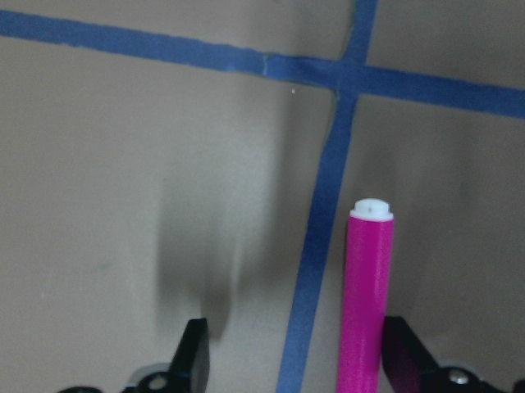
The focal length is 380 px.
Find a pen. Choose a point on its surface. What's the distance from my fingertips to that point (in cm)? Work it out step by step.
Where the fingertips would meet: pixel (294, 334), depth ≈ 16.0 cm
Pen: pixel (371, 220), depth ≈ 13.6 cm
Ahead = object depth - fingertip depth = 13.6 - 16.0 = -2.4 cm
Right of the fingertips ≈ 2.5 cm
Down from the fingertips ≈ -4.9 cm
Total distance = sqrt(ahead^2 + right^2 + down^2) = sqrt((-2.4)^2 + 2.5^2 + (-4.9)^2) = 6.0 cm
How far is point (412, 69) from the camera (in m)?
0.137
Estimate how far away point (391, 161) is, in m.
0.142
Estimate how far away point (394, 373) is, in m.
0.136
